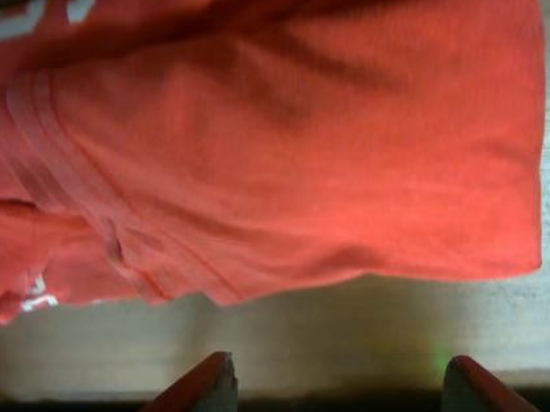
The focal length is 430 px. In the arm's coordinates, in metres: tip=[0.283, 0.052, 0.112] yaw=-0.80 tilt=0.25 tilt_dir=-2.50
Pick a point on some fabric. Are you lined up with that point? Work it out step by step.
Fabric: pixel (277, 135)
Going straight down, the gripper lands at: (347, 178)
Offset right in the picture ≈ -0.024 m
Offset up in the picture ≈ 0.017 m
Picture right, in the arm's axes = (cos(yaw), sin(yaw)) = (cos(-0.80), sin(-0.80)) = (0.697, -0.717)
Picture up, in the arm's axes = (-sin(yaw), cos(yaw)) = (0.717, 0.697)
Move = offset right × picture right + offset up × picture up = -0.024 × (0.697, -0.717) + 0.017 × (0.717, 0.697) = (-0.005, 0.029) m
New position = tip + move = (0.283, 0.052) + (-0.005, 0.029) = (0.278, 0.081) m
Length of the move = √((-0.005)² + 0.029²) = 0.029 m
Lined up (within 0.02 m)? 0.029 ≥ 0.02, so no
